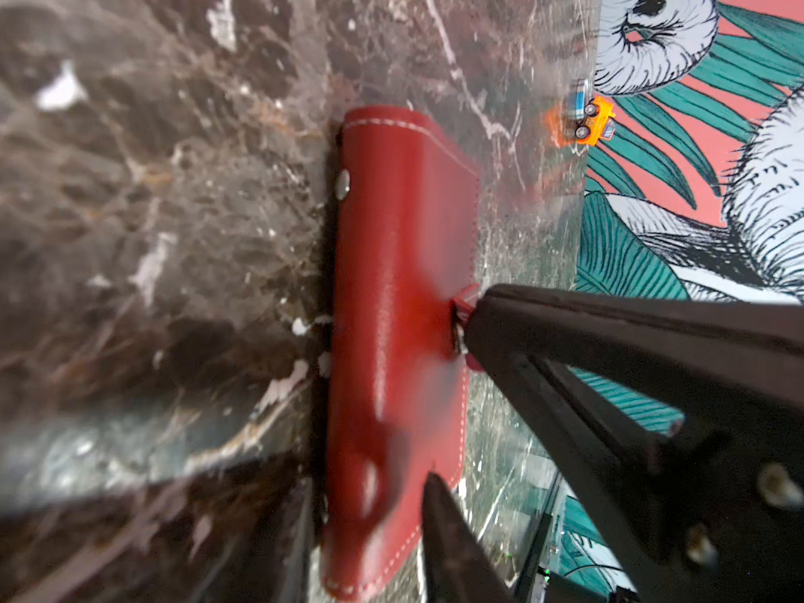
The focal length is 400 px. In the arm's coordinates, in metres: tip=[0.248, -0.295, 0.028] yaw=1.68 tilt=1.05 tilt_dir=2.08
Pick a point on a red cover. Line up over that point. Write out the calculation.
Red cover: at (407, 214)
Where the gripper would land: (364, 496)
Error right in the image ≈ 0.012 m
Error up in the image ≈ 0.062 m
Image right, in the arm's axes = (cos(yaw), sin(yaw)) = (cos(1.68), sin(1.68)) = (-0.109, 0.994)
Image up, in the arm's axes = (-sin(yaw), cos(yaw)) = (-0.994, -0.109)
Move = error right · image right + error up · image up = 0.012 · (-0.109, 0.994) + 0.062 · (-0.994, -0.109) = (-0.063, 0.005) m
New position = tip + move = (0.248, -0.295) + (-0.063, 0.005) = (0.185, -0.290) m
Distance to move = √((-0.063)² + 0.005²) = 0.063 m
Lined up before moving (within 0.02 m)? 0.063 ≥ 0.02, so no
